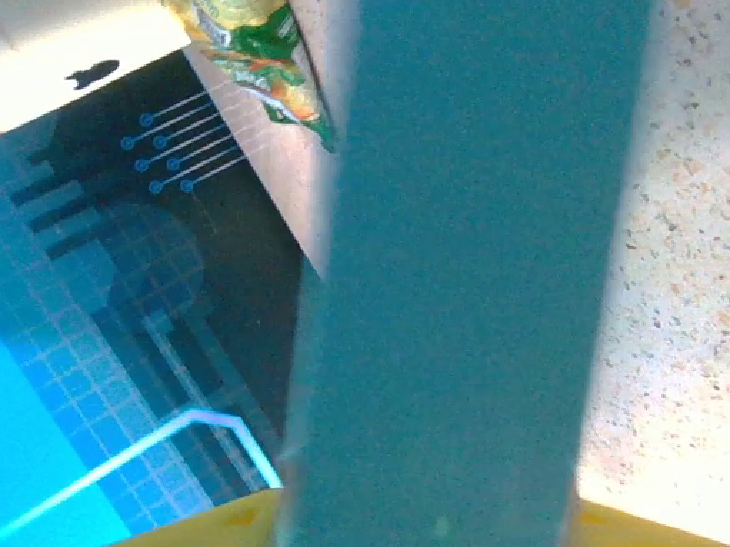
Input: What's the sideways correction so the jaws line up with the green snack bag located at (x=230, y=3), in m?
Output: 0.092 meters to the left, roughly.
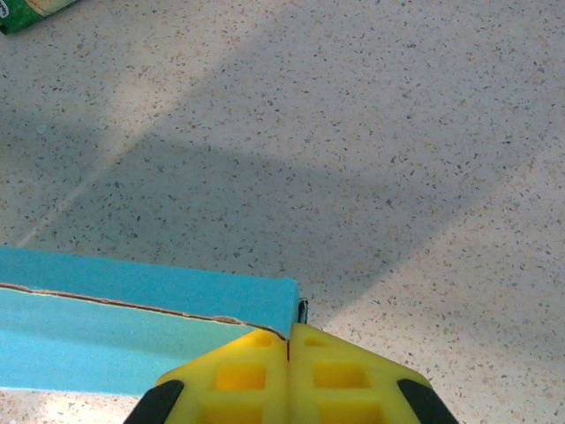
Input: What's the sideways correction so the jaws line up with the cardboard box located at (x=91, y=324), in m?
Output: 0.065 meters to the left, roughly.
